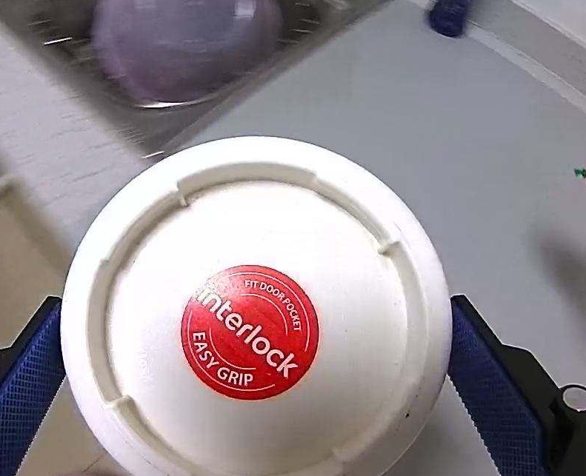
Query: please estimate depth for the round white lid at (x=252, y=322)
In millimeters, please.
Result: 101 millimeters
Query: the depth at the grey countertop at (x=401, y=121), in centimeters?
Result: 41.3 centimeters
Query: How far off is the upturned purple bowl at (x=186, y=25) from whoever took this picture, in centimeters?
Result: 40.5 centimeters
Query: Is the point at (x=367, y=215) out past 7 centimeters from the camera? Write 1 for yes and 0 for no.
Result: 1
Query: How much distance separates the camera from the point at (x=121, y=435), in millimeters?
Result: 88 millimeters
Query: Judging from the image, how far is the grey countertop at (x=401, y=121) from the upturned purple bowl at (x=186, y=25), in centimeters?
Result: 23.1 centimeters
